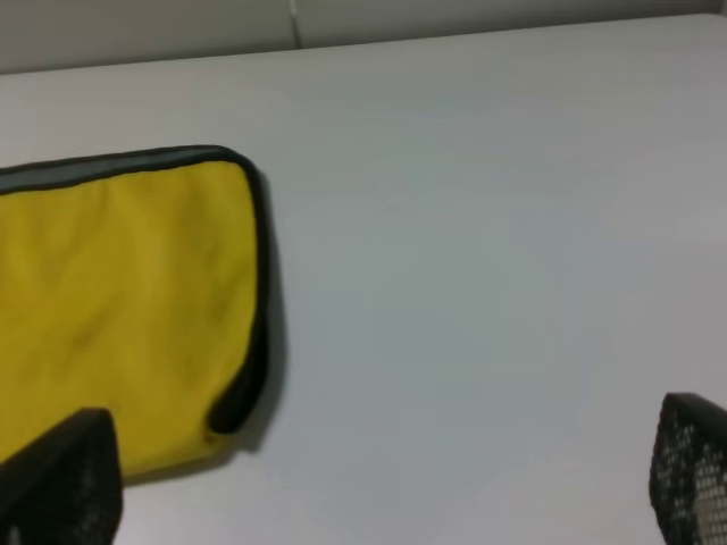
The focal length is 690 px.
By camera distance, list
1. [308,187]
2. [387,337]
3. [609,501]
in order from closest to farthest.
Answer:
1. [609,501]
2. [387,337]
3. [308,187]

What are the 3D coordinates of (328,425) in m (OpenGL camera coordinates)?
(-0.022, -0.090, -0.409)

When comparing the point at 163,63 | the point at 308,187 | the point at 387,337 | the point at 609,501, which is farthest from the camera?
the point at 163,63

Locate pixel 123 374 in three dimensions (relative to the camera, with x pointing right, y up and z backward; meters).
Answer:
(-0.147, -0.061, -0.423)

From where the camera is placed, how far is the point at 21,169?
56.7cm

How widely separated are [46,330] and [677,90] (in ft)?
1.690

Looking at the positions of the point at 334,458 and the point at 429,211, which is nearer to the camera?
the point at 334,458

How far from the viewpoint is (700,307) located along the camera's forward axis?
17.30 inches

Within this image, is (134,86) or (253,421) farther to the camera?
(134,86)

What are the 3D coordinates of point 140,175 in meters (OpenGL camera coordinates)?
(-0.175, 0.076, -0.541)

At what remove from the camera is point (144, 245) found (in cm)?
49.1

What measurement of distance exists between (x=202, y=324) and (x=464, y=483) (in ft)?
0.612

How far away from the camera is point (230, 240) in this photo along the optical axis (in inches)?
19.15

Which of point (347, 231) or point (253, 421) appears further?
point (347, 231)

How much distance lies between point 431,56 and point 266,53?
0.507 ft

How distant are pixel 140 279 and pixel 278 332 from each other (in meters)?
0.103

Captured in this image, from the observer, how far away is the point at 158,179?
1.748 feet

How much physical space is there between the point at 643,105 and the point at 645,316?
212mm

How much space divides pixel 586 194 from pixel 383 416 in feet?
0.752

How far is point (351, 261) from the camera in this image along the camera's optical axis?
486 mm

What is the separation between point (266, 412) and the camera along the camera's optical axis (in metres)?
0.418

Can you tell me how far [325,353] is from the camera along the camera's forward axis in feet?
1.445

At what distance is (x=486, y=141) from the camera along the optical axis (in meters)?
0.553
